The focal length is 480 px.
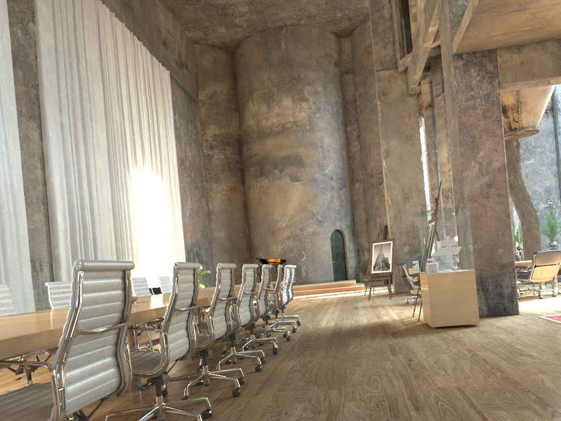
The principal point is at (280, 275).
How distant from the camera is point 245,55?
21728 millimetres

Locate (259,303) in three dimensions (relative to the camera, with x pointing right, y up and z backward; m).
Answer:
(-0.23, -0.32, -5.37)

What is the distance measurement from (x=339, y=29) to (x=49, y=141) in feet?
52.3

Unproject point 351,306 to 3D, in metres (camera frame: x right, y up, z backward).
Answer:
(1.64, -0.71, -11.01)

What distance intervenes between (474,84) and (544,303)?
12.5 ft

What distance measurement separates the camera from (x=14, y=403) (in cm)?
200

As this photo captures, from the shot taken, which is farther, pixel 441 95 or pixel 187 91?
pixel 187 91

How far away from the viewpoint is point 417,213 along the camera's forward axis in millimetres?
13872

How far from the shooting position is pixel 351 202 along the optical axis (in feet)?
73.2

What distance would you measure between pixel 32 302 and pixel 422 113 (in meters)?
13.3

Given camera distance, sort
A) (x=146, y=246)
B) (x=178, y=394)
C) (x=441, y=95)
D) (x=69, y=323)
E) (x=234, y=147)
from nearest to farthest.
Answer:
1. (x=69, y=323)
2. (x=178, y=394)
3. (x=441, y=95)
4. (x=146, y=246)
5. (x=234, y=147)

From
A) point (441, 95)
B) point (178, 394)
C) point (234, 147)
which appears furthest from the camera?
point (234, 147)

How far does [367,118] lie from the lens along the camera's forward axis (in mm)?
21411

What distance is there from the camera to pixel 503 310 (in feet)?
22.9

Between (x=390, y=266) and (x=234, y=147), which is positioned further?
(x=234, y=147)

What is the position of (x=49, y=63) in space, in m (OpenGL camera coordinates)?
(-5.03, 4.60, -10.45)

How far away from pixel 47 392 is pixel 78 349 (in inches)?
17.8

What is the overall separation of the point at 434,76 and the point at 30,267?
11044mm

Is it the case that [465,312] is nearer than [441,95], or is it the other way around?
[465,312]

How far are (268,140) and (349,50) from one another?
235 inches

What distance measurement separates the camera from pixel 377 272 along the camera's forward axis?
41.0 feet

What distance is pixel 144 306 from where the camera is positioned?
328 centimetres

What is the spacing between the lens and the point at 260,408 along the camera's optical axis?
329 centimetres
